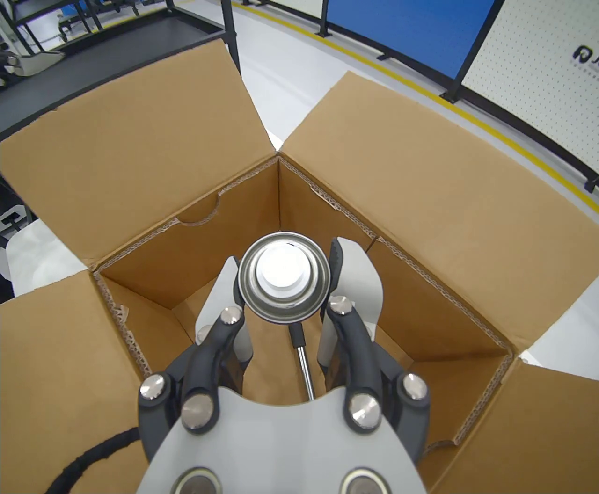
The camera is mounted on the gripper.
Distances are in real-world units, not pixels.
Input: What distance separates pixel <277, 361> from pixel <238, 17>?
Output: approx. 3.501 m
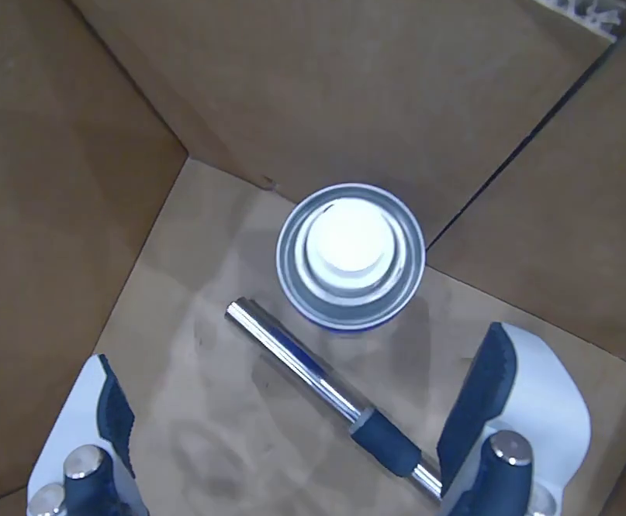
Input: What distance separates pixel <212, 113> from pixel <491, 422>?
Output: approx. 0.146 m
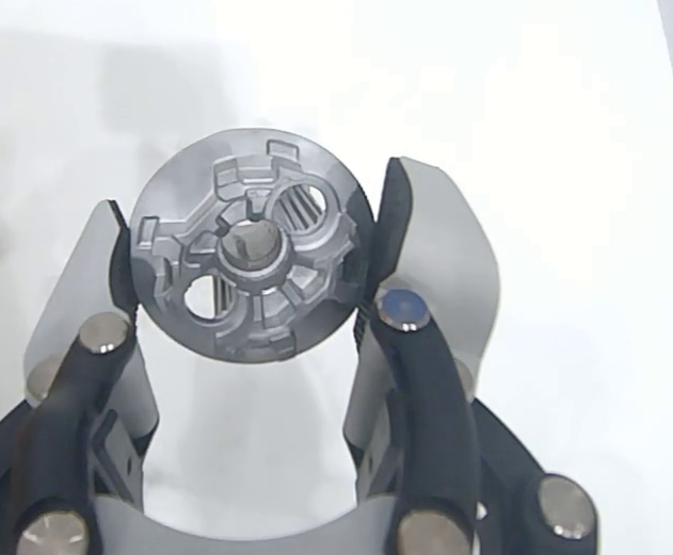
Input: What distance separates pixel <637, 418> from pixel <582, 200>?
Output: approx. 0.106 m
